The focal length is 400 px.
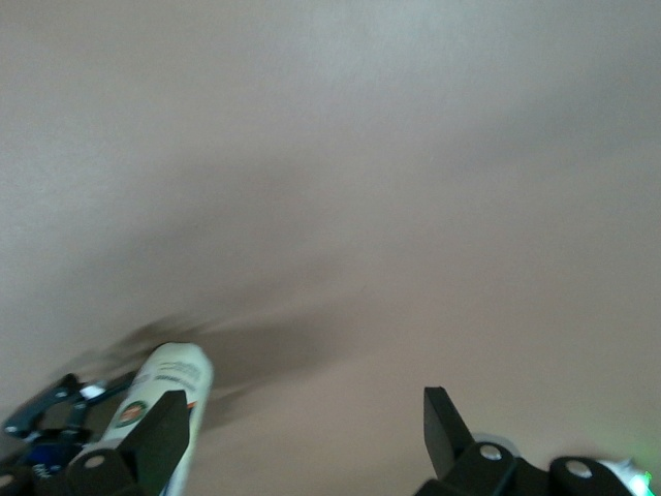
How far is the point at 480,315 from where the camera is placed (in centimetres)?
47.5

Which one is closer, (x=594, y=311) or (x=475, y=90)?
(x=475, y=90)

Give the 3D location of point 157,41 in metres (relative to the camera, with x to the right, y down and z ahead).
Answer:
(-0.153, -0.182, 0.346)

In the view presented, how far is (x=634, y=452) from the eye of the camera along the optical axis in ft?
1.92

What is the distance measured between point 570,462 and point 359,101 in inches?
13.54

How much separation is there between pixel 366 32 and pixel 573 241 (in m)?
0.32

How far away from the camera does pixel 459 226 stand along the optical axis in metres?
0.43

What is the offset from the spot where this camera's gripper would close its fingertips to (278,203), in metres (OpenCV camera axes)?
(-0.044, -0.107, 0.241)

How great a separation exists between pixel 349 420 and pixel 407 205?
0.28 meters

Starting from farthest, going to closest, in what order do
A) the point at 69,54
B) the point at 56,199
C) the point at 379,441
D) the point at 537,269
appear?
the point at 379,441, the point at 537,269, the point at 56,199, the point at 69,54

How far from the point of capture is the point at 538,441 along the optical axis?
55.6cm

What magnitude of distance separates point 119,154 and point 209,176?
8.4 centimetres

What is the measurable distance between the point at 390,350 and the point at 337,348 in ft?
0.21

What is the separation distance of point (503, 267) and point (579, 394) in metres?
0.24

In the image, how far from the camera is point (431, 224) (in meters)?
0.43

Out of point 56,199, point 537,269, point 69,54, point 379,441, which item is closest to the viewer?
point 69,54

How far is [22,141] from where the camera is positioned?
361mm

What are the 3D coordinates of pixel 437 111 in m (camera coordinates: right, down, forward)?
(0.102, -0.136, 0.391)

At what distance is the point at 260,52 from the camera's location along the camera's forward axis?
0.36 meters

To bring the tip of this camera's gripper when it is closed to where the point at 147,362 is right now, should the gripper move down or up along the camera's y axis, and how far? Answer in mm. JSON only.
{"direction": "down", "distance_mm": 58}

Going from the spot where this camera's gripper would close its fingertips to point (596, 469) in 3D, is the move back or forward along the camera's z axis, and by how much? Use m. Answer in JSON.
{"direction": "back", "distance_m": 0.071}

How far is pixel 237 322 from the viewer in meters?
0.45

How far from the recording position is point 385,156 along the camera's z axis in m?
0.40

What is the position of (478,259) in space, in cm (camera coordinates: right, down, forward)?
(16.4, 1.2, 45.0)

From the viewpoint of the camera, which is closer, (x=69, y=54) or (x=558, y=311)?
(x=69, y=54)

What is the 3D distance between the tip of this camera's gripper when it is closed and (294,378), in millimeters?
330

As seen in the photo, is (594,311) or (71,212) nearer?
(71,212)
